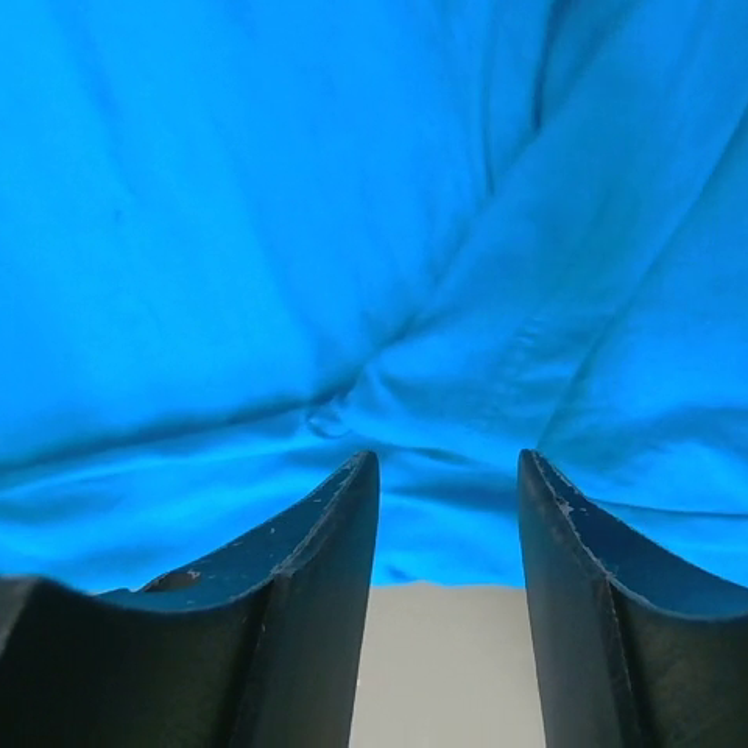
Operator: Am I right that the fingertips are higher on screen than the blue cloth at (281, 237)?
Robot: No.
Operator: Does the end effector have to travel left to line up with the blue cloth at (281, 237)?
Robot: Yes.
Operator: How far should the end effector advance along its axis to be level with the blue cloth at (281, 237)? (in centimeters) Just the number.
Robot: 9.2
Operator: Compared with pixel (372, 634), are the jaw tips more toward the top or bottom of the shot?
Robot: Top.
